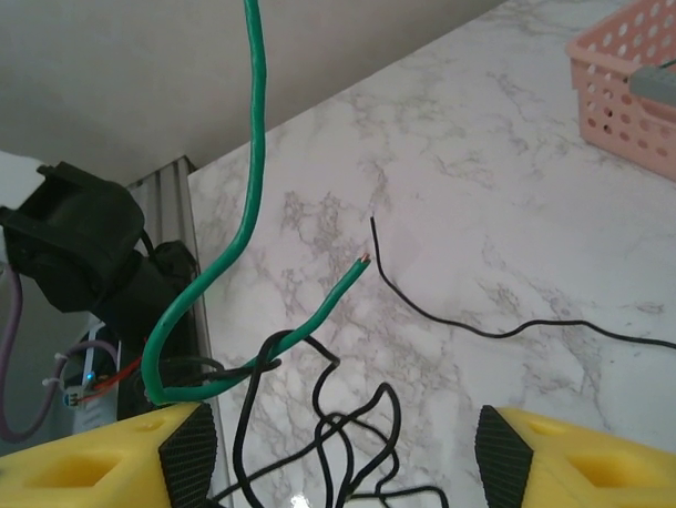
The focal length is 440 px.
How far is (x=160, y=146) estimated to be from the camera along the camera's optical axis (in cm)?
62.0

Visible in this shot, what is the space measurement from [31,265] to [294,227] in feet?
0.698

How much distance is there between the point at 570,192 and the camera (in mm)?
328

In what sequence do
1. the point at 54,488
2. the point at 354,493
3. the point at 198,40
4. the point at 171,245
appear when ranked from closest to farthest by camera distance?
the point at 54,488 → the point at 354,493 → the point at 171,245 → the point at 198,40

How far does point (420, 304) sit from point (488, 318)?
0.049 metres

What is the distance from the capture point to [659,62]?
34.8 cm

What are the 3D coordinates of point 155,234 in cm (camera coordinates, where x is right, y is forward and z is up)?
(-21.6, 52.0, 2.3)

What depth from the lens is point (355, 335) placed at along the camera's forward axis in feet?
1.031

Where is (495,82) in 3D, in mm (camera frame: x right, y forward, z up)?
(170, 467, 184)

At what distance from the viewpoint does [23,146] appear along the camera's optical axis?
1.864 feet

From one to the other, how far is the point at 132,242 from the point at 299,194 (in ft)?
0.596

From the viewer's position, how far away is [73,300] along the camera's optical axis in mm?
320

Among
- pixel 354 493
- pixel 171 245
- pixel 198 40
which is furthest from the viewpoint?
pixel 198 40

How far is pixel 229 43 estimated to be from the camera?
0.567 meters

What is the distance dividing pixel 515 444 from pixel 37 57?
63.9cm

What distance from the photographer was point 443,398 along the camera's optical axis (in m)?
0.259

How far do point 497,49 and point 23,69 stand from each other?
21.99 inches

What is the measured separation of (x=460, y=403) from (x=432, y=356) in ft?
0.118

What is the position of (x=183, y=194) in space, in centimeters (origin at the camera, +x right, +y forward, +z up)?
(-19.8, 56.3, 7.6)

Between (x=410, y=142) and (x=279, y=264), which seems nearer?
(x=279, y=264)

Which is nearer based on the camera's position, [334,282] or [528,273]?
[528,273]

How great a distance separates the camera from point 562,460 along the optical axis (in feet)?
0.219
